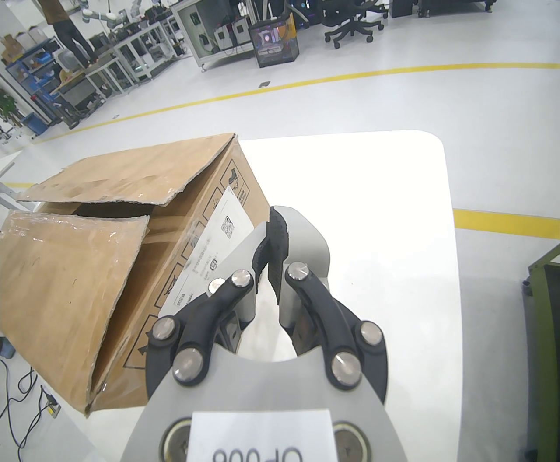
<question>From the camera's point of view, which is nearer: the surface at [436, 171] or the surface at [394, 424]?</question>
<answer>The surface at [394, 424]</answer>
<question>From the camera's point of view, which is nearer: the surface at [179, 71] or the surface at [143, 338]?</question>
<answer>The surface at [143, 338]</answer>
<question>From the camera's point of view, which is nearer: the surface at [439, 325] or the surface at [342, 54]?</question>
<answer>The surface at [439, 325]</answer>
